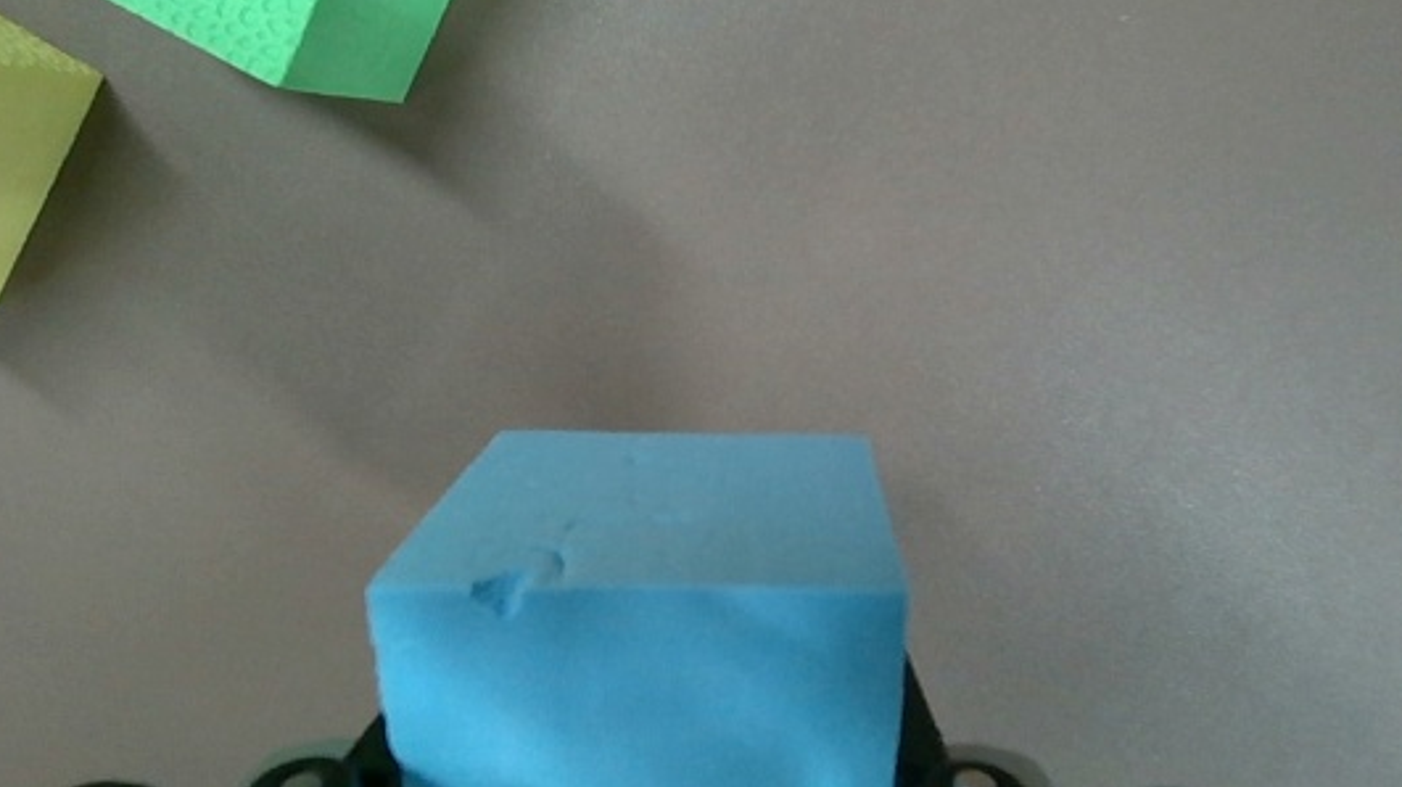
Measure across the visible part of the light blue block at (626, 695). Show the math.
Actual size ~ 5.8 cm
Opposite edges: (384, 695), (901, 695)
Size in pixels = 901 - 384 = 517 px
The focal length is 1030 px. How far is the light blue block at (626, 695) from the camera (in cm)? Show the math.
Depth = focal length * actual size / size in pixels = 1030 * 5.8 / 517 = 11.6 cm
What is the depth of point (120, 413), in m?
0.241
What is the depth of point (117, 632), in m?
0.251
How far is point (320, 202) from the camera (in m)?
0.232
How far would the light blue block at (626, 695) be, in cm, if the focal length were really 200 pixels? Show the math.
Depth = focal length * actual size / size in pixels = 200 * 5.8 / 517 = 2.2 cm
